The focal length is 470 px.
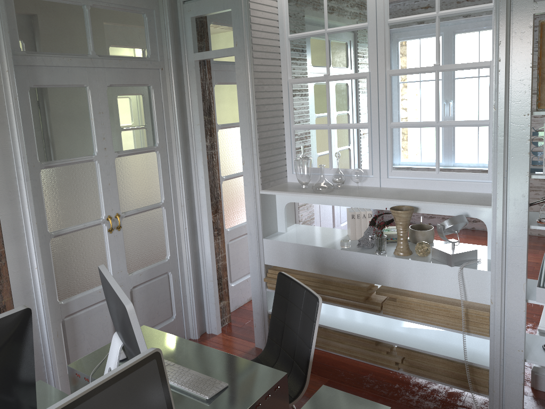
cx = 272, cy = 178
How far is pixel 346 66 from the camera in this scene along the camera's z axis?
314 centimetres

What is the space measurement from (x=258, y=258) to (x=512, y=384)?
1696 millimetres

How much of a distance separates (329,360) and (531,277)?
2.43 metres

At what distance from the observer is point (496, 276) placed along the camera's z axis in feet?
8.03

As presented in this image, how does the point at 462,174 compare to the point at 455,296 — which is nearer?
the point at 455,296

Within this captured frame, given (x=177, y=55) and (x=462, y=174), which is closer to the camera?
(x=462, y=174)

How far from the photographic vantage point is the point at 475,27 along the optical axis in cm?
265

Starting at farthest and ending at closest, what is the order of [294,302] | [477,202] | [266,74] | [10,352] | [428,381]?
[266,74], [428,381], [477,202], [294,302], [10,352]

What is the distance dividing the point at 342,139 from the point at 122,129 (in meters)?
1.49

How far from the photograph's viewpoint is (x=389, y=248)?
116 inches

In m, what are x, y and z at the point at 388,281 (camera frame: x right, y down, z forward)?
(0.70, 0.62, 2.83)

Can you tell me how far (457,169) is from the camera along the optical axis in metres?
2.84

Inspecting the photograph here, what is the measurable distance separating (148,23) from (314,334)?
2.36 metres

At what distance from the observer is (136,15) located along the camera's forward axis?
3.20 metres

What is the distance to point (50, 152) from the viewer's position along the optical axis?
108 inches

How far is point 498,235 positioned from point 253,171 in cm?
157

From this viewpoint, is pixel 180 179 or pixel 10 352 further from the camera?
pixel 180 179

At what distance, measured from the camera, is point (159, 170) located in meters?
3.42

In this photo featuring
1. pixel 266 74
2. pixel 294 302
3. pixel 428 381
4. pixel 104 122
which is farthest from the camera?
pixel 266 74

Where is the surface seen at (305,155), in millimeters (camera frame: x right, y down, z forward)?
(242, -167, 3430)

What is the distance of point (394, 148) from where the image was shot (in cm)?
304

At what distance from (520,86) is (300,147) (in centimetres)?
156

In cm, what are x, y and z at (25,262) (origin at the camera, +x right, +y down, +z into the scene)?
(-136, 46, 259)
